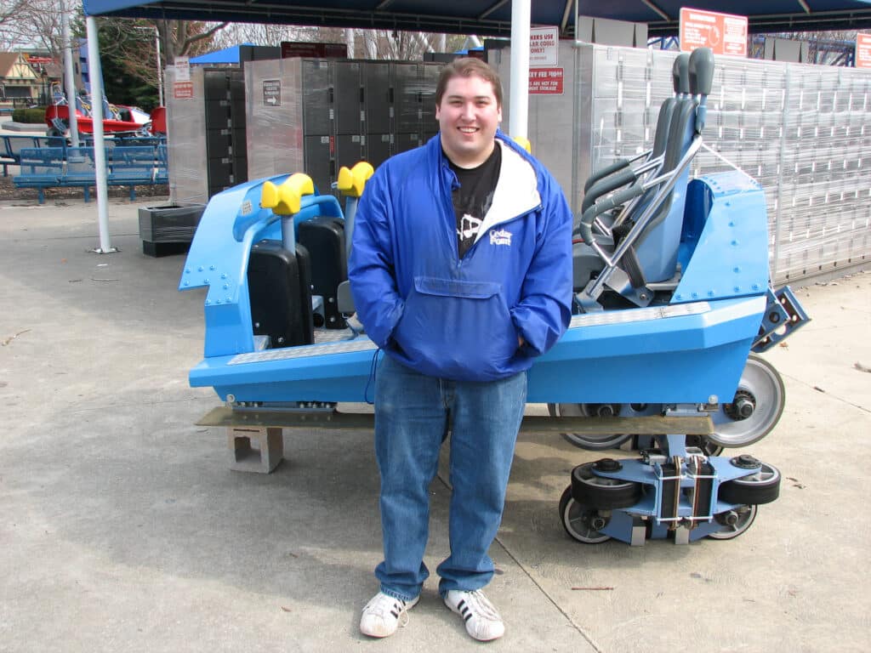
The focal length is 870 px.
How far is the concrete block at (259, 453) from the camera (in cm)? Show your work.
Edges: (230, 450), (283, 450)
Actual span ≈ 25.7 cm
Span in pixels = 283 - 230 = 53 px
Depth = focal length * actual span / span in pixels = 870 * 25.7 / 53 = 421.9 cm
